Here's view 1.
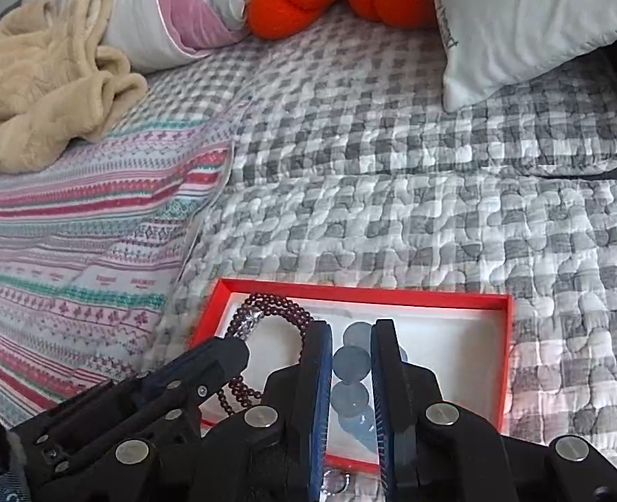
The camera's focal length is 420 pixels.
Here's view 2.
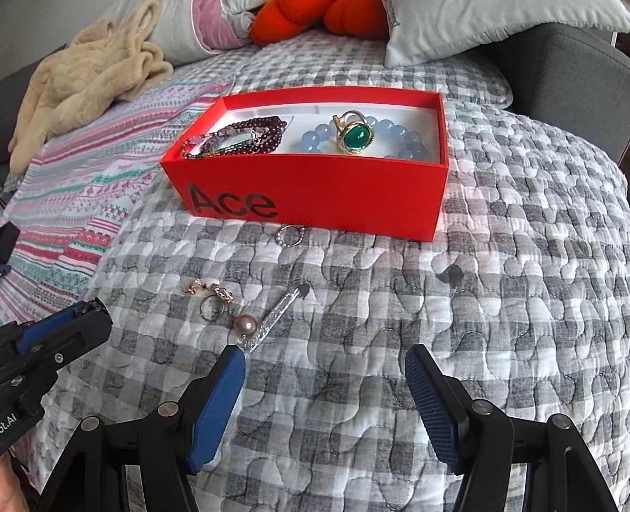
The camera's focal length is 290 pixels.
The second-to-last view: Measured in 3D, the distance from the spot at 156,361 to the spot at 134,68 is 72.1 centimeters.
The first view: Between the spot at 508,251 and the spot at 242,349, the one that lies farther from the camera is the spot at 508,251.
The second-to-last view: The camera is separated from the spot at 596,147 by 29.9 centimeters.
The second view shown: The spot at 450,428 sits 6.5 centimeters from the camera.
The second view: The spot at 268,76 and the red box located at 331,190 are 36.7 centimeters apart.
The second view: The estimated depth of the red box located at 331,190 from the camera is 15.7 centimeters.
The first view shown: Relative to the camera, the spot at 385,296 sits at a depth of 22.3 centimeters.
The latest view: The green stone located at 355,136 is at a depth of 16.0 centimeters.
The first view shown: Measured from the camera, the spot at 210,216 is 41.9 centimeters away.
